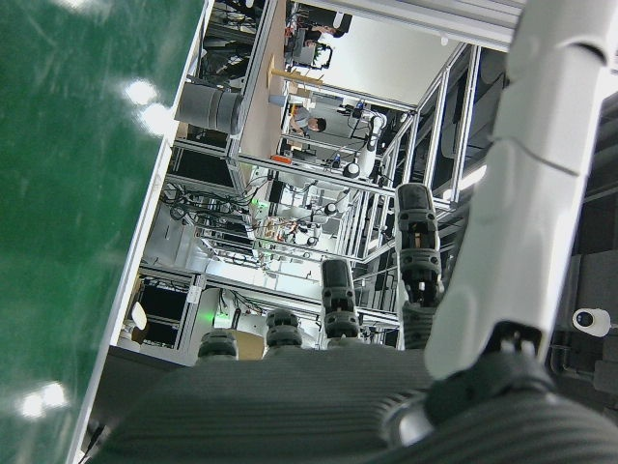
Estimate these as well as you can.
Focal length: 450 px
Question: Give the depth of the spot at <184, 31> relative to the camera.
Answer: It's roughly 25.0 cm from the lens.

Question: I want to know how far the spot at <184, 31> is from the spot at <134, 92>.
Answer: It's about 7.2 cm.

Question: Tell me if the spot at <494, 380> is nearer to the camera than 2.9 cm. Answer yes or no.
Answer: no

